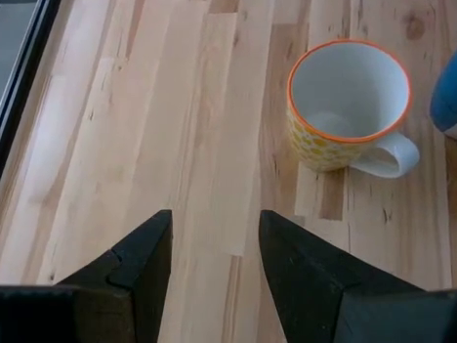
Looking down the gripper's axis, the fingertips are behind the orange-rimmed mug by 19 centimetres.
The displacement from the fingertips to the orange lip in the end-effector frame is 9 centimetres to the right, 0 centimetres up and 12 centimetres forward.
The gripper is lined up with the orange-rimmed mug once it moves 13 centimetres to the right and 3 centimetres up.
